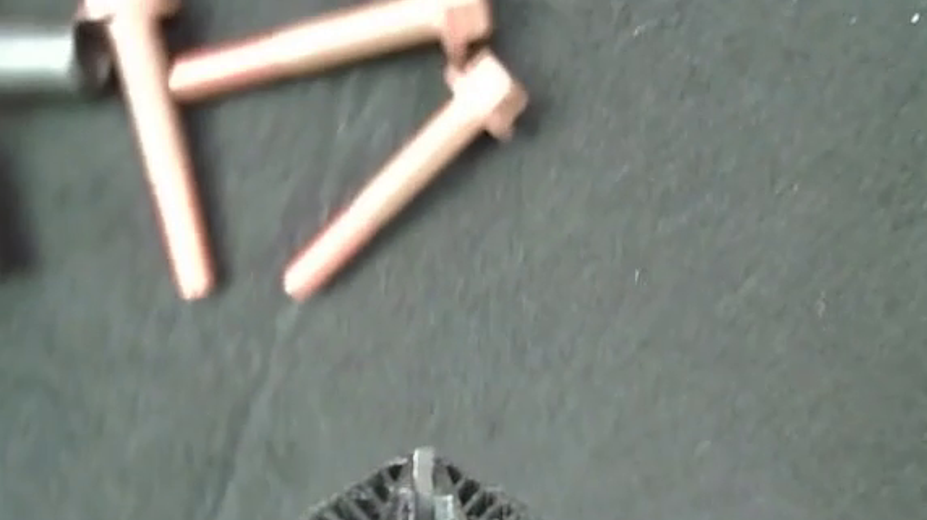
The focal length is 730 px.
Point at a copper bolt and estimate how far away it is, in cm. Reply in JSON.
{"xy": [449, 13], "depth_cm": 15.4}
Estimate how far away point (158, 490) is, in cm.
20.3
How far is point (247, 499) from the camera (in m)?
0.203
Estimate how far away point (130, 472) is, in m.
0.201
